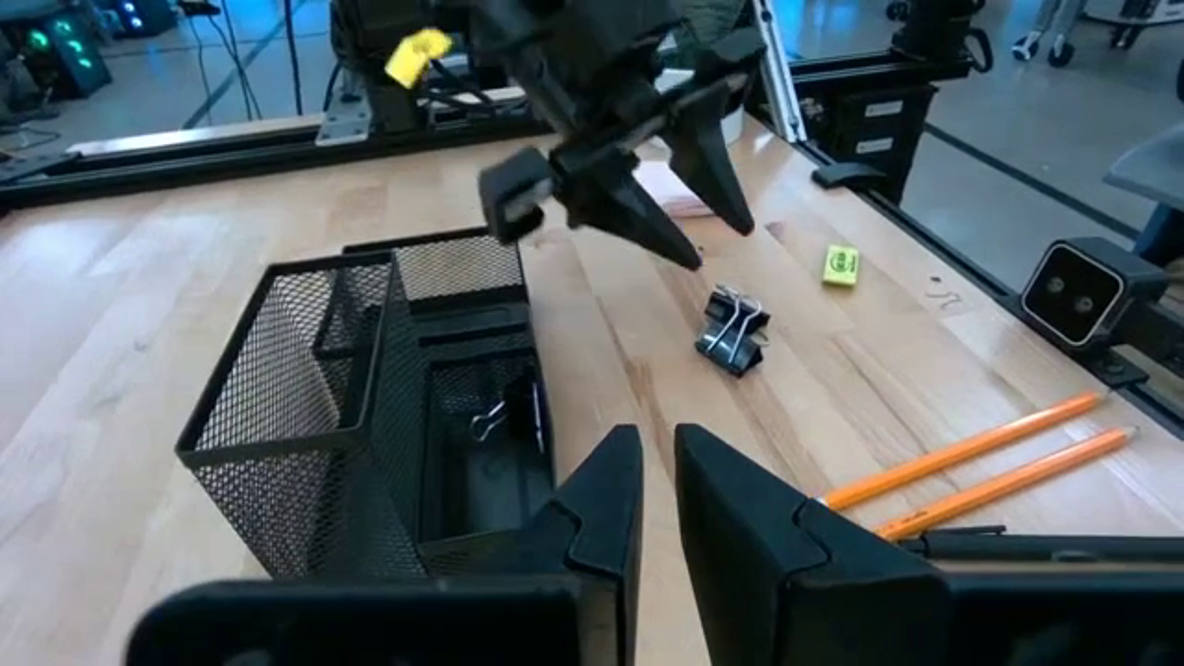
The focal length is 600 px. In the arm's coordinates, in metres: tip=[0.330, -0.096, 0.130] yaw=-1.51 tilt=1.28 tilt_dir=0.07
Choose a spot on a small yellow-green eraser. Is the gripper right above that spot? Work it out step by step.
Small yellow-green eraser: pixel (840, 271)
Where the gripper would land: below the picture
Gap right in the picture: about 0.142 m
Gap up in the picture: about 0.263 m
Picture right, in the arm's axes = (cos(yaw), sin(yaw)) = (cos(-1.51), sin(-1.51)) = (0.061, -0.998)
Picture up, in the arm's axes = (-sin(yaw), cos(yaw)) = (0.998, 0.061)
Move = gap right * picture right + gap up * picture up = 0.142 * (0.061, -0.998) + 0.263 * (0.998, 0.061) = (0.271, -0.126) m
Goal = tip + move = (0.330, -0.096) + (0.271, -0.126) = (0.601, -0.222) m
Distance to move = sqrt(0.271^2 + (-0.126)^2) = 0.299 m
Lined up (within 0.02 m)? 0.299 >= 0.02, so no
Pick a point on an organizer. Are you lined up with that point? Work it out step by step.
Organizer: pixel (282, 452)
Where the gripper would land: below the picture
Gap right in the picture: about -0.108 m
Gap up in the picture: about 0.048 m
Picture right, in the arm's axes = (cos(yaw), sin(yaw)) = (cos(-1.51), sin(-1.51)) = (0.061, -0.998)
Picture up, in the arm's axes = (-sin(yaw), cos(yaw)) = (0.998, 0.061)
Move = gap right * picture right + gap up * picture up = -0.108 * (0.061, -0.998) + 0.048 * (0.998, 0.061) = (0.041, 0.111) m
Goal = tip + move = (0.330, -0.096) + (0.041, 0.111) = (0.371, 0.015) m
Distance to move = sqrt(0.041^2 + 0.111^2) = 0.118 m
Lined up (within 0.02 m)? 0.118 >= 0.02, so no
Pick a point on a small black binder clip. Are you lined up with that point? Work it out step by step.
Small black binder clip: pixel (737, 317)
Where the gripper would land: below the picture
Gap right in the picture: about 0.065 m
Gap up in the picture: about 0.208 m
Picture right, in the arm's axes = (cos(yaw), sin(yaw)) = (cos(-1.51), sin(-1.51)) = (0.061, -0.998)
Picture up, in the arm's axes = (-sin(yaw), cos(yaw)) = (0.998, 0.061)
Move = gap right * picture right + gap up * picture up = 0.065 * (0.061, -0.998) + 0.208 * (0.998, 0.061) = (0.212, -0.052) m
Goal = tip + move = (0.330, -0.096) + (0.212, -0.052) = (0.542, -0.148) m
Distance to move = sqrt(0.212^2 + (-0.052)^2) = 0.218 m
Lined up (within 0.02 m)? 0.218 >= 0.02, so no
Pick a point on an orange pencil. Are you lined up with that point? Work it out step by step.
Orange pencil: pixel (955, 505)
Where the gripper would land: below the picture
Gap right in the picture: about 0.136 m
Gap up in the picture: about 0.084 m
Picture right, in the arm's axes = (cos(yaw), sin(yaw)) = (cos(-1.51), sin(-1.51)) = (0.061, -0.998)
Picture up, in the arm's axes = (-sin(yaw), cos(yaw)) = (0.998, 0.061)
Move = gap right * picture right + gap up * picture up = 0.136 * (0.061, -0.998) + 0.084 * (0.998, 0.061) = (0.092, -0.131) m
Goal = tip + move = (0.330, -0.096) + (0.092, -0.131) = (0.422, -0.227) m
Distance to move = sqrt(0.092^2 + (-0.131)^2) = 0.160 m
Lined up (within 0.02 m)? 0.160 >= 0.02, so no
